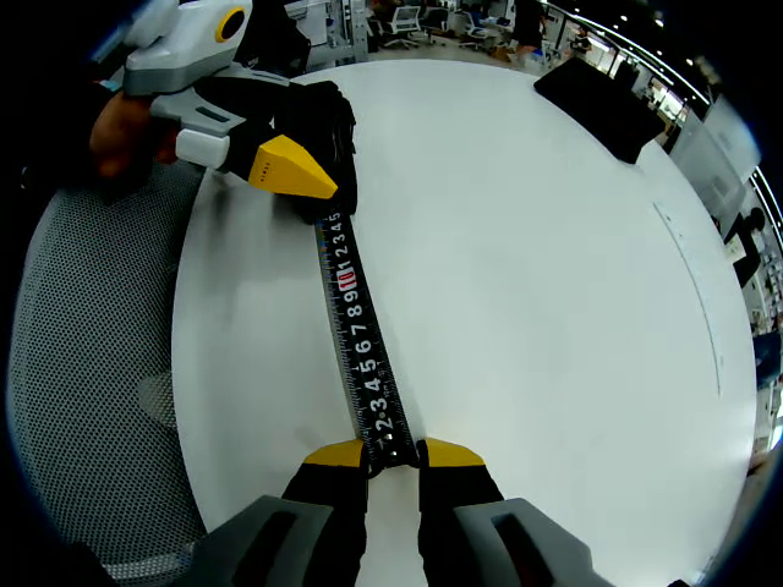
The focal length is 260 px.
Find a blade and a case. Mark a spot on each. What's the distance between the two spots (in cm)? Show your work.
Blade: pixel (361, 355), depth ≈ 12.1 cm
Case: pixel (321, 136), depth ≈ 13.6 cm
Offset in the image plane ≈ 13.8 cm
Depth offset = 13.6 - 12.1 = 1.5 cm
Distance = √(offset in the image plane² + depth offset²) = √(13.8² + 1.5²) = 13.9 cm
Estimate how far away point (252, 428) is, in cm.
12.8
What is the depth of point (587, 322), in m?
0.149
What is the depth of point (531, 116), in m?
0.236
